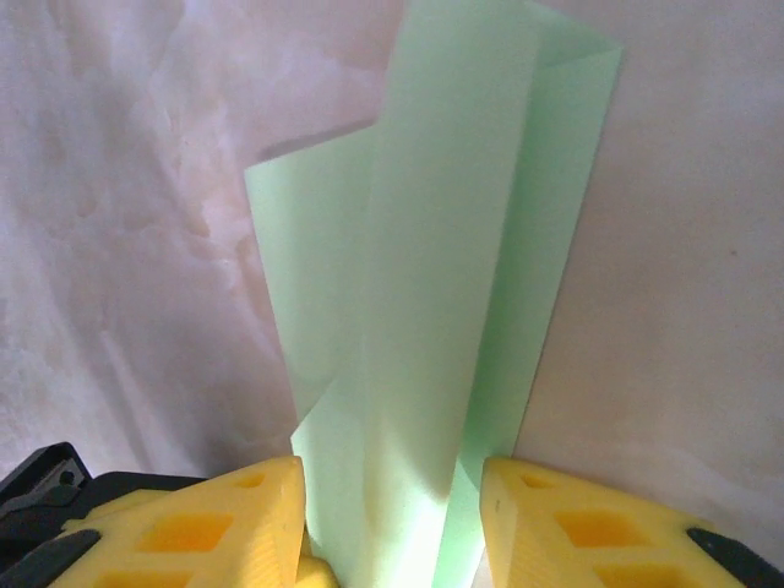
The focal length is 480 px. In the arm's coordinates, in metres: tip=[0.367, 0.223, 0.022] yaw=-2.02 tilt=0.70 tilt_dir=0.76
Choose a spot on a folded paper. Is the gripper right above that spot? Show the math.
Folded paper: pixel (453, 221)
Going straight down, the gripper lands at: (414, 466)
Error right in the picture ≈ 0.007 m
Error up in the picture ≈ 0.049 m
Picture right, in the arm's axes = (cos(yaw), sin(yaw)) = (cos(-2.02), sin(-2.02)) = (-0.434, -0.901)
Picture up, in the arm's axes = (-sin(yaw), cos(yaw)) = (0.901, -0.434)
Move = error right × picture right + error up × picture up = 0.007 × (-0.434, -0.901) + 0.049 × (0.901, -0.434) = (0.041, -0.028) m
Target = tip + move = (0.367, 0.223) + (0.041, -0.028) = (0.408, 0.195) m
Length of the move = √(0.041² + (-0.028)²) = 0.050 m
Lined up (within 0.02 m)? 0.050 ≥ 0.02, so no
